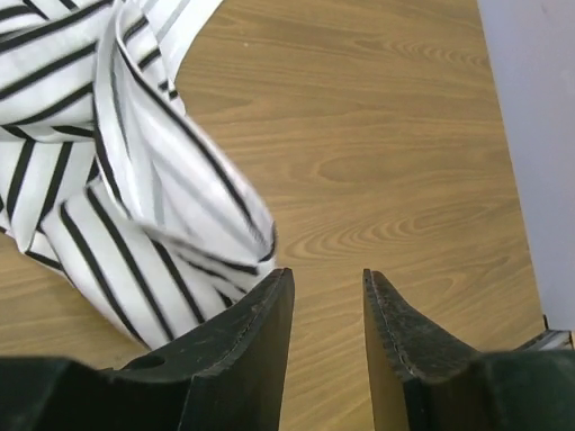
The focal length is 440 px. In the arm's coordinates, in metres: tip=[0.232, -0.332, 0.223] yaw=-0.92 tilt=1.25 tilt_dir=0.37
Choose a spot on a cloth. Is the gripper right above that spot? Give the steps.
Cloth: pixel (106, 185)
Going straight down, the gripper lands at: (158, 311)
Offset right in the picture ≈ -0.042 m
Offset up in the picture ≈ 0.072 m
Picture right, in the arm's axes = (cos(yaw), sin(yaw)) = (cos(-0.92), sin(-0.92)) = (0.606, -0.796)
Picture up, in the arm's axes = (-sin(yaw), cos(yaw)) = (0.796, 0.606)
Move = offset right × picture right + offset up × picture up = -0.042 × (0.606, -0.796) + 0.072 × (0.796, 0.606) = (0.032, 0.077) m
Goal = tip + move = (0.232, -0.332) + (0.032, 0.077) = (0.264, -0.255) m
Distance to move = √(0.032² + 0.077²) = 0.083 m
Lined up (within 0.02 m)? 0.083 ≥ 0.02, so no
